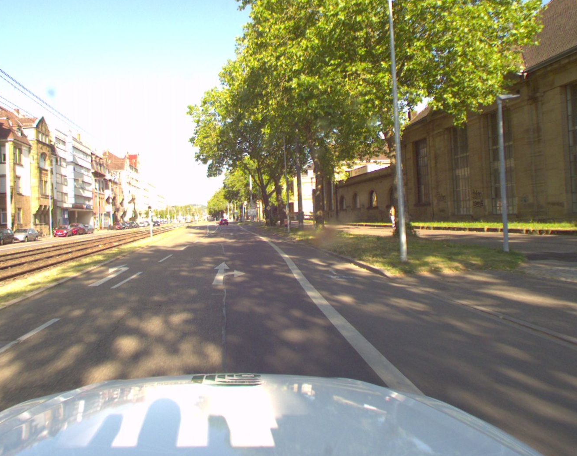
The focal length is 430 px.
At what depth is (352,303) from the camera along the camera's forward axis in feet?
27.0

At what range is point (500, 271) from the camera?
1146cm

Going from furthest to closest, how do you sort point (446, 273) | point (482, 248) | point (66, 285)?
point (482, 248)
point (446, 273)
point (66, 285)

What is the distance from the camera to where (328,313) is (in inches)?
288

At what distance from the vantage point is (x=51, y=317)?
6.50m

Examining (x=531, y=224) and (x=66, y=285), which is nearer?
(x=66, y=285)

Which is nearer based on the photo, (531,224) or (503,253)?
(503,253)

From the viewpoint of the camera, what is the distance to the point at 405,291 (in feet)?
32.5

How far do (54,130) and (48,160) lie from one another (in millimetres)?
7911

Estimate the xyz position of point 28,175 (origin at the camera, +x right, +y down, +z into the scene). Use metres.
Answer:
(-33.58, -6.60, 49.76)

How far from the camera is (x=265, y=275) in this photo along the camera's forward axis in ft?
39.9

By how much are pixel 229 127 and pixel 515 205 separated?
2518cm

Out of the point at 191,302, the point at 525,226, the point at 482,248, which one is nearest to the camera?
the point at 191,302

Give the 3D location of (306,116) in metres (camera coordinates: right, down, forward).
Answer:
(0.50, -3.93, 15.33)

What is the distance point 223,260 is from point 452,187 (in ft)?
72.5

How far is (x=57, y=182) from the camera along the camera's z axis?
60.5 metres

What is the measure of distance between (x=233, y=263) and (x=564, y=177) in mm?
17735

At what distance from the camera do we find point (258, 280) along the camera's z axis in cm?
1106

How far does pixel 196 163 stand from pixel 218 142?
13.9ft

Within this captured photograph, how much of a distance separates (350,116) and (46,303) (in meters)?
12.4

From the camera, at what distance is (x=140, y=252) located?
67.9ft

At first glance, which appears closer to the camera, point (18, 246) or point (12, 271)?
point (12, 271)

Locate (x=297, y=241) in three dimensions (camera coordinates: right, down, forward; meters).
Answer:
(0.32, 0.85, 28.58)
